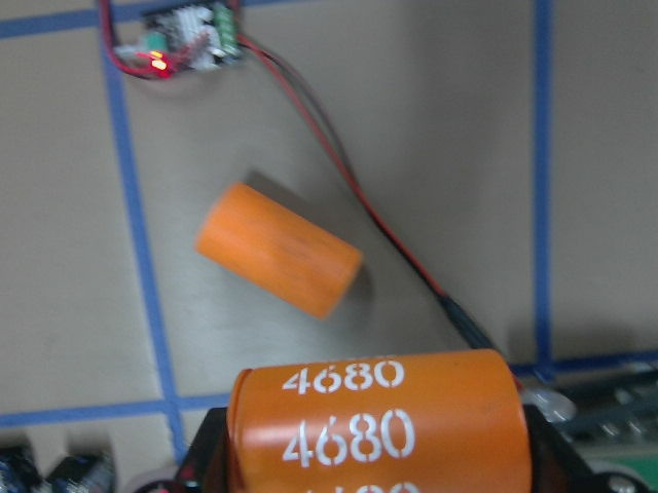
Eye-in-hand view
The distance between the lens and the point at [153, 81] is 0.270 m.
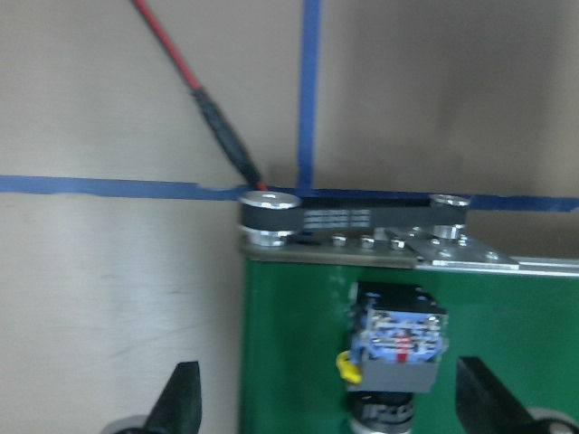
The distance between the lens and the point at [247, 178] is 0.282 m.
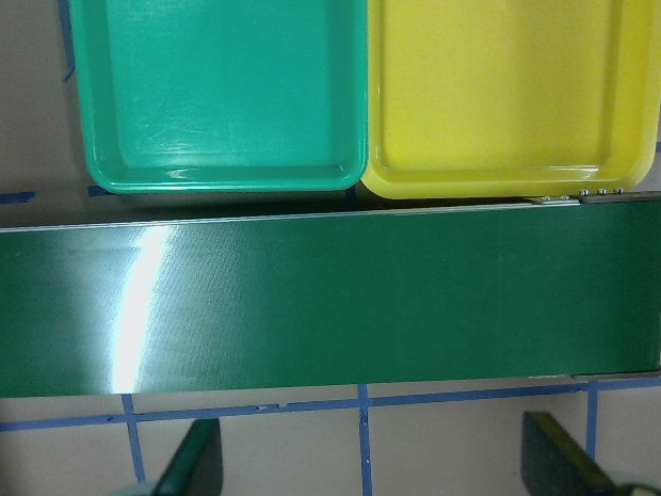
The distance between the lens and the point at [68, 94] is 0.454 m.
